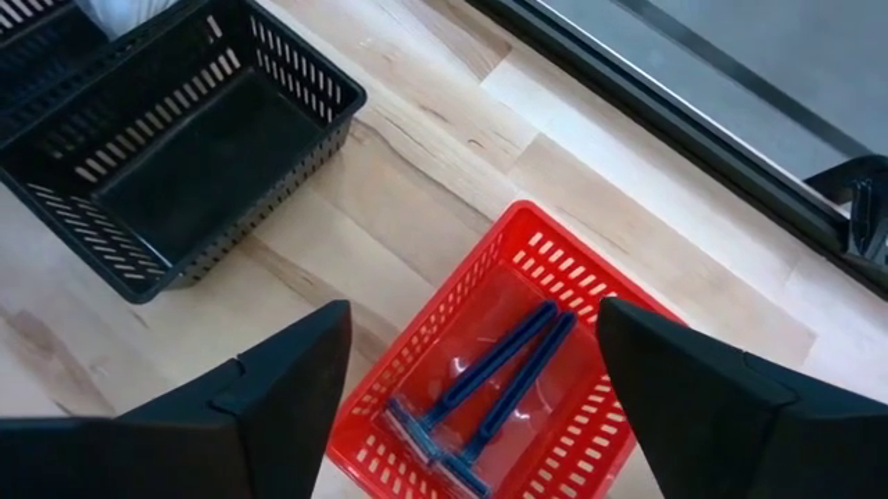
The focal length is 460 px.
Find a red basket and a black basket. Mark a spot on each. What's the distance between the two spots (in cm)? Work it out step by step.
Red basket: pixel (529, 264), depth ≈ 26.6 cm
Black basket: pixel (161, 161), depth ≈ 27.6 cm
Difference in the image plane ≈ 23.1 cm
Depth difference = 27.6 - 26.6 = 1.0 cm
Straight-line distance = √(difference in the image plane² + depth difference²) = √(23.1² + 1.0²) = 23.1 cm
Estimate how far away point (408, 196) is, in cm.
28.7
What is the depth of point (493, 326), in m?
0.266
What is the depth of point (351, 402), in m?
0.196
